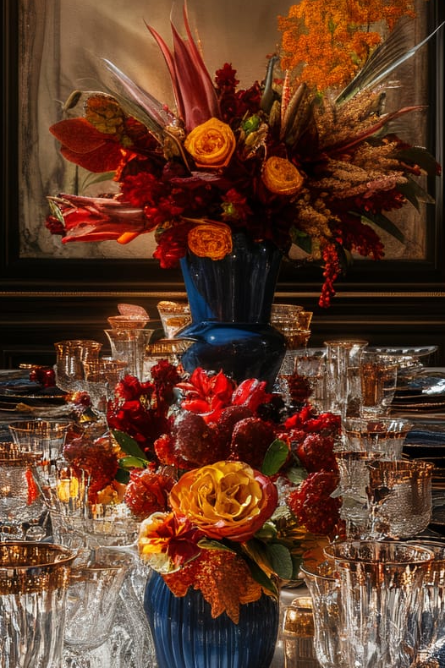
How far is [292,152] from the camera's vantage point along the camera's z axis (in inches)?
89.3

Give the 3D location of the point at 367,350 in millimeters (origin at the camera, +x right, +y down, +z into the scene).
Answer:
(476, 54, 4627)

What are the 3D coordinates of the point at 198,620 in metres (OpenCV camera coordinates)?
(-0.03, 0.31, 1.52)

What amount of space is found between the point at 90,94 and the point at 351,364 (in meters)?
0.78

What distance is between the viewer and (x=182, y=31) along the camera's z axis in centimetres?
585

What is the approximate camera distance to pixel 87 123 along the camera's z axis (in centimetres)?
227

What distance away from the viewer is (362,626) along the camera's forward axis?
1.24 m

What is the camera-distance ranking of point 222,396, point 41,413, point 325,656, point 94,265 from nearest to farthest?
point 325,656, point 222,396, point 41,413, point 94,265

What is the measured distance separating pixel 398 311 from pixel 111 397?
10.5 feet

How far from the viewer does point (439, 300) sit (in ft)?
18.8

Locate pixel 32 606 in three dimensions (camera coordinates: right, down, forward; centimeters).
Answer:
(-17, 24, 122)

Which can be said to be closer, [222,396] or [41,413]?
[222,396]

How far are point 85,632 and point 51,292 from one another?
4.42m

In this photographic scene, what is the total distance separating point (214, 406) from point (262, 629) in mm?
250

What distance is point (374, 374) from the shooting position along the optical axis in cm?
266

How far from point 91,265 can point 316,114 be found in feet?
11.5

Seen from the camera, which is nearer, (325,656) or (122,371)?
(325,656)

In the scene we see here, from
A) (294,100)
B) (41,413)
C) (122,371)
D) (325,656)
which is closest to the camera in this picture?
(325,656)

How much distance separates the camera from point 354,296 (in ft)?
18.8

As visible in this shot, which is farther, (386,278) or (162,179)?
(386,278)

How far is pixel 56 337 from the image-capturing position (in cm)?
575

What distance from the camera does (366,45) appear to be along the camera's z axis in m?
4.70

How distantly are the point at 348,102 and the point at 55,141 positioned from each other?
345 centimetres
